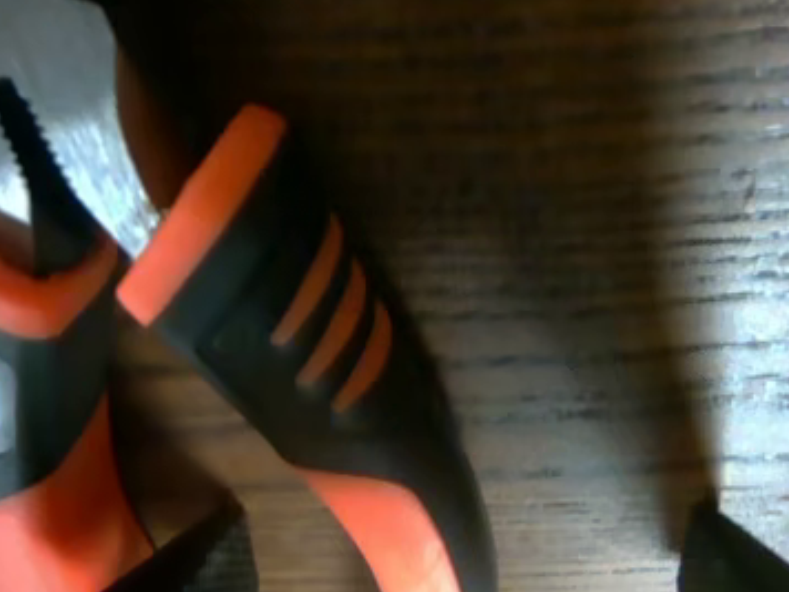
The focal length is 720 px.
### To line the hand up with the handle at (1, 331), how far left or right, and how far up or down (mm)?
38 to the left; 43 up

